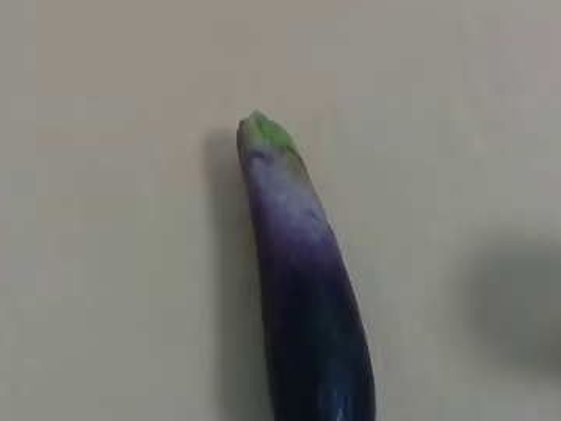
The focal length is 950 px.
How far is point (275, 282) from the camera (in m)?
0.388
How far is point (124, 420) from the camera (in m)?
0.403
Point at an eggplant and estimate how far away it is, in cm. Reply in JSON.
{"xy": [322, 384], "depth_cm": 37.0}
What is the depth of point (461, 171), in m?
0.442
